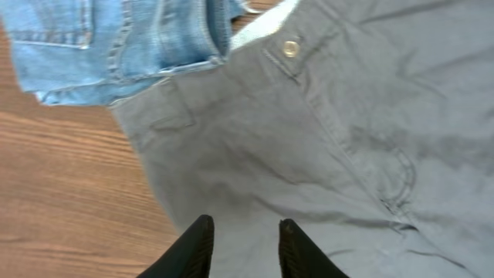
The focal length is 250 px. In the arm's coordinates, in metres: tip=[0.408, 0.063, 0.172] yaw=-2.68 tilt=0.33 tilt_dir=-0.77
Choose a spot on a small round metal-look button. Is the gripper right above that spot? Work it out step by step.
Small round metal-look button: pixel (290, 46)
Where the gripper would land: (265, 146)
Offset right in the picture ≈ 0.023 m
Offset up in the picture ≈ 0.102 m
Picture right, in the arm's axes = (cos(yaw), sin(yaw)) = (cos(-2.68), sin(-2.68)) = (-0.895, -0.445)
Picture up, in the arm's axes = (-sin(yaw), cos(yaw)) = (0.445, -0.895)
Move = offset right × picture right + offset up × picture up = 0.023 × (-0.895, -0.445) + 0.102 × (0.445, -0.895) = (0.025, -0.102) m
New position = tip + move = (0.408, 0.063) + (0.025, -0.102) = (0.433, -0.039) m
Distance to move = √(0.025² + (-0.102)²) = 0.105 m
Lined up (within 0.02 m)? 0.105 ≥ 0.02, so no
